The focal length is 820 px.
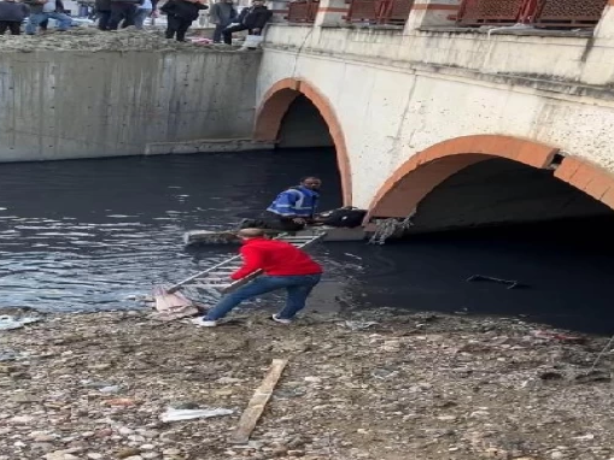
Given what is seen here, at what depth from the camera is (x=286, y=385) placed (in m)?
7.10

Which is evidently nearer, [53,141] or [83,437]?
[83,437]

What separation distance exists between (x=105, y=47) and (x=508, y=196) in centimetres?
1084

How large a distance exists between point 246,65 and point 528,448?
17.8 meters

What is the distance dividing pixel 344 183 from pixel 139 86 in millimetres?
7850

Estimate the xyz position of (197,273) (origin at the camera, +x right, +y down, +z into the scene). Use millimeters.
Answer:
(-1597, 641, 12015)

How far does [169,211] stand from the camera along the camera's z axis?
53.0 ft

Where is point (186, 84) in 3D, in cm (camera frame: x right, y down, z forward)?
(-313, -377, 2137)

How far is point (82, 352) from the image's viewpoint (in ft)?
27.6

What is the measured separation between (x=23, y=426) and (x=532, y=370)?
438 centimetres

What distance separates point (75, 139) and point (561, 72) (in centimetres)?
1370

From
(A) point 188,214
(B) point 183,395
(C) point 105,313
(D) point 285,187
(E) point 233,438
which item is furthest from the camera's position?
(D) point 285,187

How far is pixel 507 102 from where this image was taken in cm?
1039

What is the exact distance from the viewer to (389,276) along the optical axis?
12.6 m

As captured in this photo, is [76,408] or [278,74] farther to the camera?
[278,74]

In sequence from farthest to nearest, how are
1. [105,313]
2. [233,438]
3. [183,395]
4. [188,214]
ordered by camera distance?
[188,214] > [105,313] > [183,395] > [233,438]

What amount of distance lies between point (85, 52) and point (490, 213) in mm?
10532

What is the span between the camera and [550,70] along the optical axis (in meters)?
9.62

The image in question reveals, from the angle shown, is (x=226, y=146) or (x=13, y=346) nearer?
(x=13, y=346)

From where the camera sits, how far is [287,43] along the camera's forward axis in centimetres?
1995

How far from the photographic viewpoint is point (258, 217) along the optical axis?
15.1 metres

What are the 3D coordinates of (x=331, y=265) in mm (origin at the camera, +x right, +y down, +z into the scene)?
(380, 558, 12883)

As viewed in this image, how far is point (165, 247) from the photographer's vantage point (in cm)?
1363
